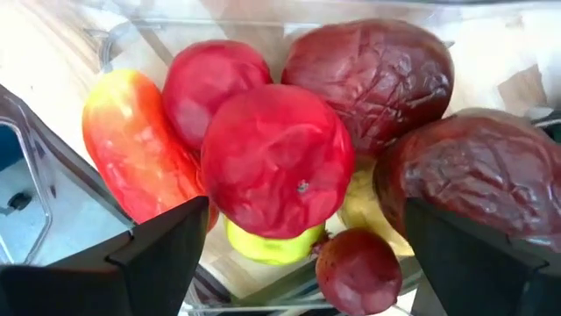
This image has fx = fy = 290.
Aligning with the red fruit at (x=276, y=158). Lateral correction? Vertical correction? Measure in cm. A rough figure will do. Answer: 1 centimetre to the left, 2 centimetres up
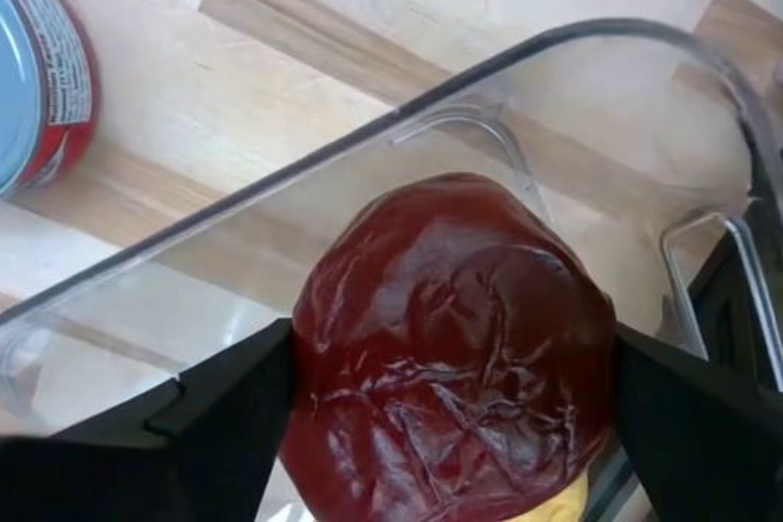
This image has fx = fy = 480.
Aligning with the tin can at (x=2, y=91). Lateral correction? Vertical correction? Measure in cm. A rough figure will do. Answer: 12 centimetres to the left, 5 centimetres up
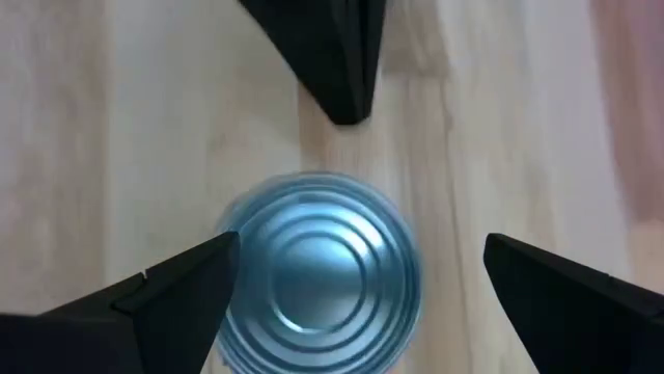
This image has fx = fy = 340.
Aligning with the ribbed silver lid at (x=316, y=274). Lateral correction? Vertical correction? Measure in cm. A rough figure will do. Answer: 2 centimetres to the left, 2 centimetres down
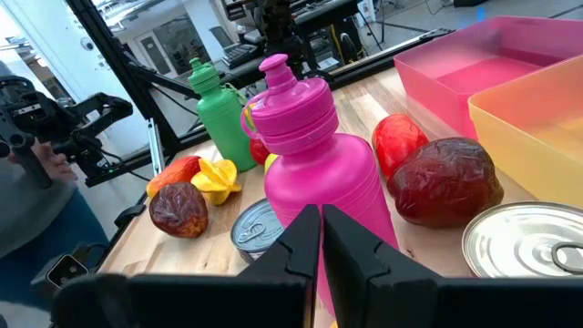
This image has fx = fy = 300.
Aligning with the silver can at (x=524, y=239). Lateral correction? Vertical correction? Measure in cm. A rough figure will do. Answer: 14 centimetres to the right, 6 centimetres down
